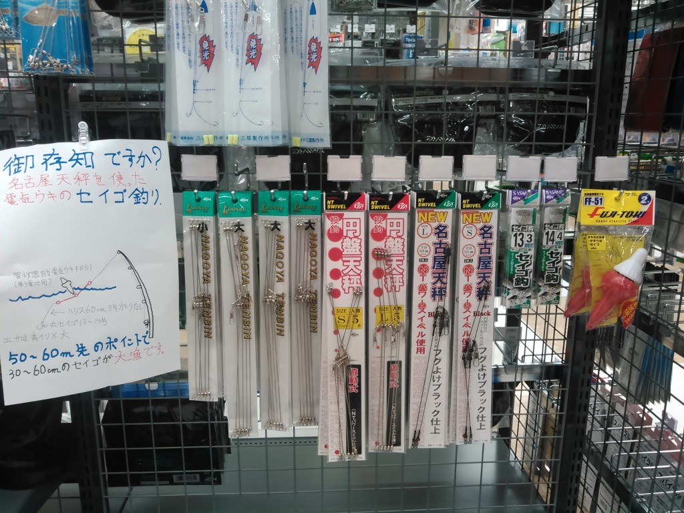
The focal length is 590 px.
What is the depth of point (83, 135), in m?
0.887
